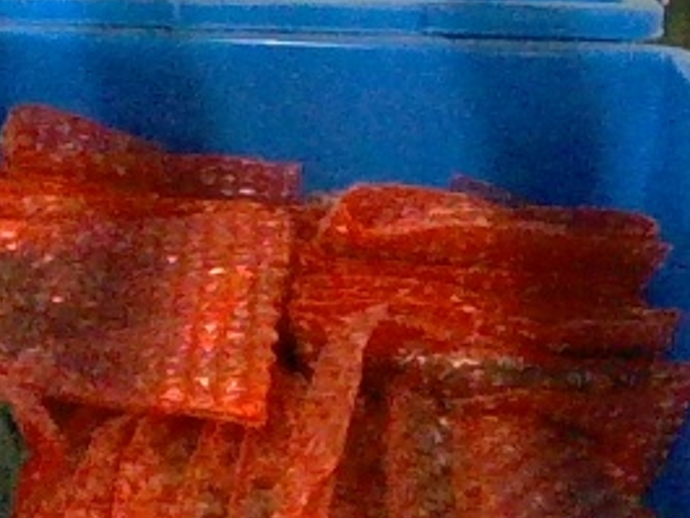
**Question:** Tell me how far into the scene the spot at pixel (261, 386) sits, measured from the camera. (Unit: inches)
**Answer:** Approximately 13.7 in.

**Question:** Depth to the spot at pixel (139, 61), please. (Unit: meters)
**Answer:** Roughly 0.484 m from the viewpoint.

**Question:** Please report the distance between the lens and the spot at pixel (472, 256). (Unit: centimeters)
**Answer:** Depth: 41.3 cm.

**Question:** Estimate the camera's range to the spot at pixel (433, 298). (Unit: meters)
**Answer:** 0.400 m or so.

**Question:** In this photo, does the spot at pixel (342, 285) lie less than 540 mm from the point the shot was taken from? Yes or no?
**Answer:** yes

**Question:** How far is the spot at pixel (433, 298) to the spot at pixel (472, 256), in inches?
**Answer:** It comes to 1.0 in.

